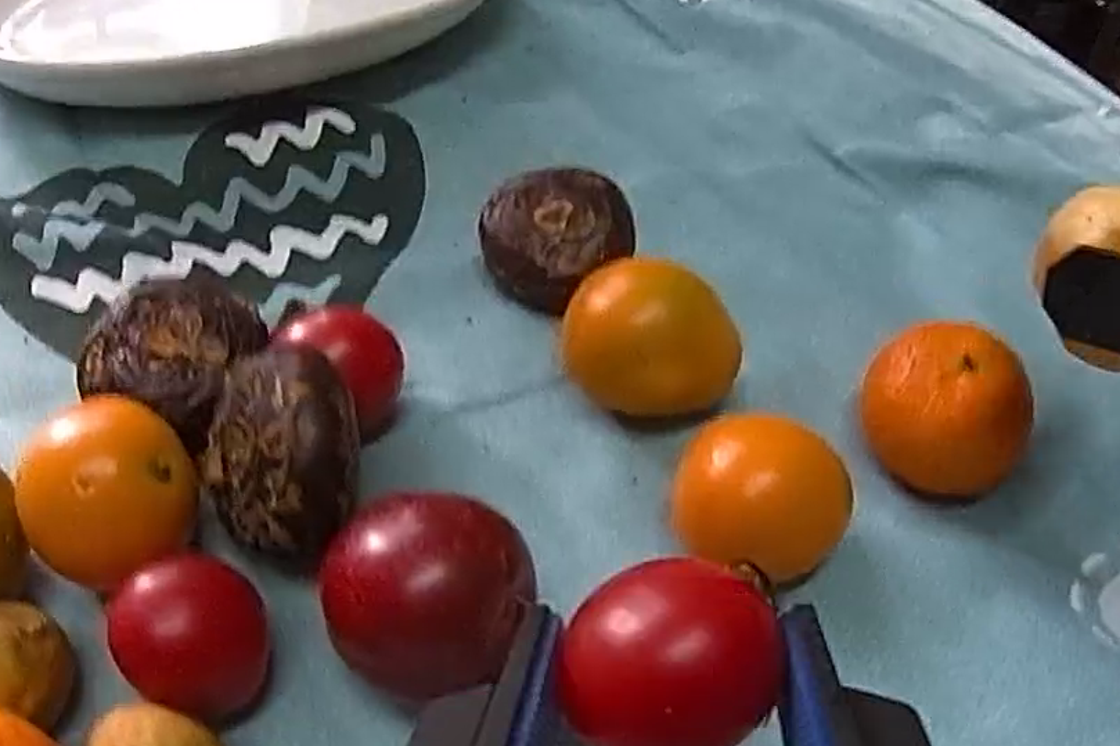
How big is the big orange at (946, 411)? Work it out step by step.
True span ~ 4.3 cm
Endpoints: (946, 323), (946, 497)
Apparent span = 497 - 323 = 174 px
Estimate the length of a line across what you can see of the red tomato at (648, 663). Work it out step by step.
True span ~ 3.0 cm
Endpoints: (558, 663), (782, 663)
Apparent span = 782 - 558 = 224 px
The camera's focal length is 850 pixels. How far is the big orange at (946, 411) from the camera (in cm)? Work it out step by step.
Distance = focal length * true span / apparent span = 850 * 4.3 / 174 = 21.0 cm
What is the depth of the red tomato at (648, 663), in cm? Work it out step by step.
Distance = focal length * true span / apparent span = 850 * 3.0 / 224 = 11.4 cm
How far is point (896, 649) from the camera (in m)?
0.175
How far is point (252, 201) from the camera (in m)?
0.231
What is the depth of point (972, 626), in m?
0.181
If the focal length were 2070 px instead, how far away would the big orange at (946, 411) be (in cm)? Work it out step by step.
Distance = focal length * true span / apparent span = 2070 * 4.3 / 174 = 51.2 cm
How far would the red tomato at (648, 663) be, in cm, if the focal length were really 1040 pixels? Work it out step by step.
Distance = focal length * true span / apparent span = 1040 * 3.0 / 224 = 13.9 cm
